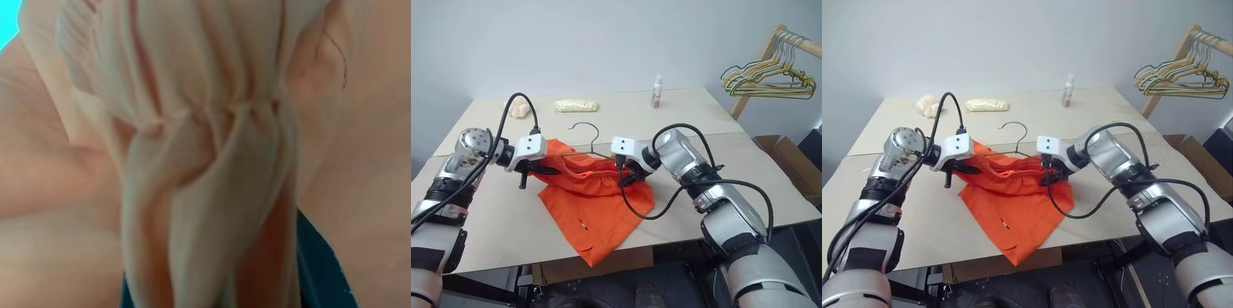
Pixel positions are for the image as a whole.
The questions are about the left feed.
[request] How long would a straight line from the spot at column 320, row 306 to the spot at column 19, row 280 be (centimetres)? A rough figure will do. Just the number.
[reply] 7
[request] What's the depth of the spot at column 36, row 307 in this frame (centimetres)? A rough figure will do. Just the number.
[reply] 9
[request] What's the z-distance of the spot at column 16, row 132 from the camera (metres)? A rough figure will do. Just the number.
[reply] 0.12
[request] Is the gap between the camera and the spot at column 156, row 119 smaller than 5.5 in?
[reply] yes
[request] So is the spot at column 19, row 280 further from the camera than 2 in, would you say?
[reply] yes
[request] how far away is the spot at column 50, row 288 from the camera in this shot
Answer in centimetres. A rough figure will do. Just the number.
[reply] 9
